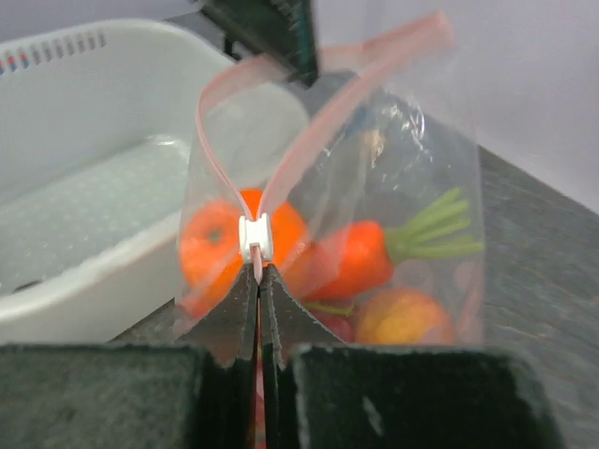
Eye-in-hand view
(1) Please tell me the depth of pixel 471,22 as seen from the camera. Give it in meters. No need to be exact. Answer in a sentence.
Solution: Pixel 471,22 appears at a camera distance of 0.61 meters.
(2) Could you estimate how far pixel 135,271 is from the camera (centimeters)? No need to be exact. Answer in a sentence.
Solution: The estimated depth of pixel 135,271 from the camera is 25 centimeters.
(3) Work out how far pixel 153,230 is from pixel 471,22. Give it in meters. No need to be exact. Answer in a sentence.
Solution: Pixel 153,230 and pixel 471,22 sit about 0.58 meters from each other.
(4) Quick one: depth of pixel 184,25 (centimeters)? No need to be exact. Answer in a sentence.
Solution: The distance from the camera to pixel 184,25 is 76 centimeters.
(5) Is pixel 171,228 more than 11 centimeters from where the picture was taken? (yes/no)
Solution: yes
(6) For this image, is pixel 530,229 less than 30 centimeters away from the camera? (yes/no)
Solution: no
